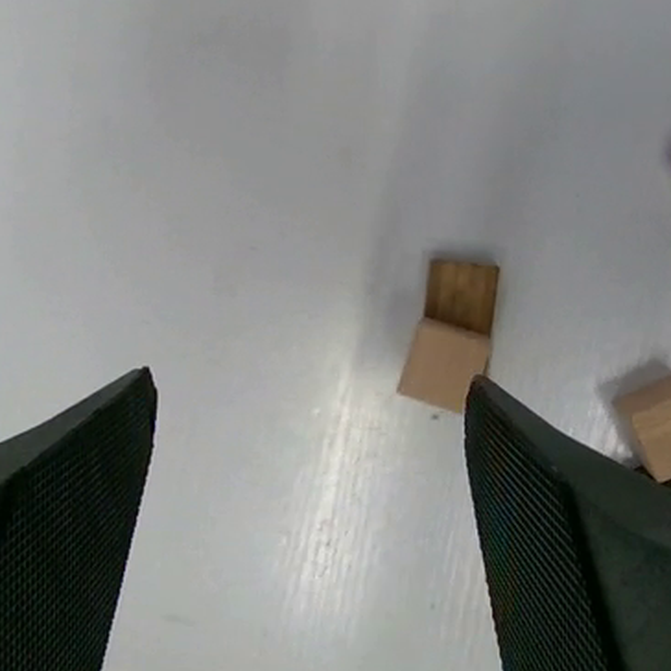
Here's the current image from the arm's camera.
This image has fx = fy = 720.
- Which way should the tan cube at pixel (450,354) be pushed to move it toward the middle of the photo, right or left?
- Left
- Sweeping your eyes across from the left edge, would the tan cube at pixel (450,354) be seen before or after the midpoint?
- After
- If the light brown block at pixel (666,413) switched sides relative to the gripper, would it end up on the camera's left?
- Yes
